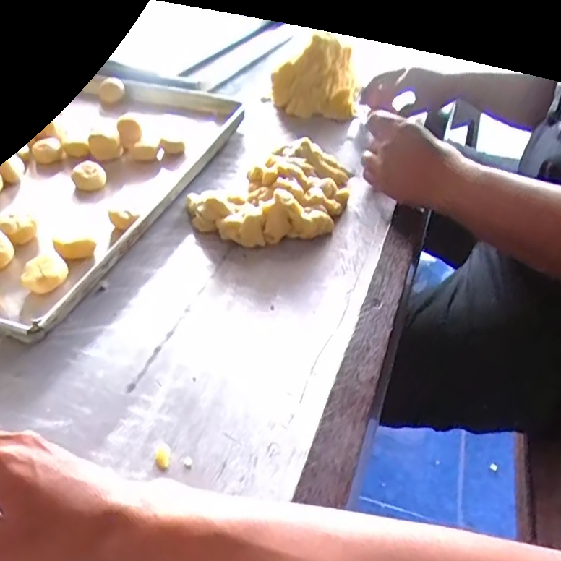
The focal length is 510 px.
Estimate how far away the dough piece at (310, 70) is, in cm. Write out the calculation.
Edges: (271, 88), (361, 88)
Physical span ≈ 13.7 cm
Span in the image = 361 - 271 = 90 px
Depth = focal length × physical span / span in the image = 510 × 13.7 / 90 = 77.6 cm
